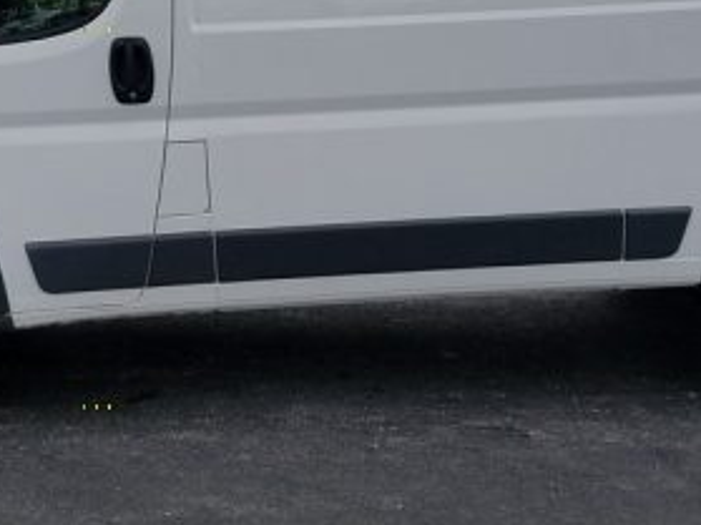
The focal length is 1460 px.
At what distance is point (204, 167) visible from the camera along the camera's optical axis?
5231 mm

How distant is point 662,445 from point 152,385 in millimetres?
2066

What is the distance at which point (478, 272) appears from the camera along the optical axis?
5407 millimetres

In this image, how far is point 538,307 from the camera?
721 centimetres

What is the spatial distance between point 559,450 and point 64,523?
174cm

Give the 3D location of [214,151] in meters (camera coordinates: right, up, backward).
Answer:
(-0.49, 0.40, -5.22)

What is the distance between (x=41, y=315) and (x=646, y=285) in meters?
2.25

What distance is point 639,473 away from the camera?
5015 millimetres

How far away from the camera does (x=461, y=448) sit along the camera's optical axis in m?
5.26

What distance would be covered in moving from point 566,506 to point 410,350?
1829 mm

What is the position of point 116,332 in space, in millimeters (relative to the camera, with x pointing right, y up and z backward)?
(-1072, -318, -6784)

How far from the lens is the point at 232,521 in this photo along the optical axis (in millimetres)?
4638

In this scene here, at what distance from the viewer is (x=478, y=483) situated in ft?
16.2

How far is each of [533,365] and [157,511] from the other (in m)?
2.10

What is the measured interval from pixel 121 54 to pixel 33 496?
1523mm

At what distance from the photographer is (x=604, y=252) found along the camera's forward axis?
5.42 metres

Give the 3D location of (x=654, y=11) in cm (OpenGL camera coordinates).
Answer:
(110, 90, -518)

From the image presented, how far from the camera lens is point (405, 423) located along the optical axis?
5532 mm
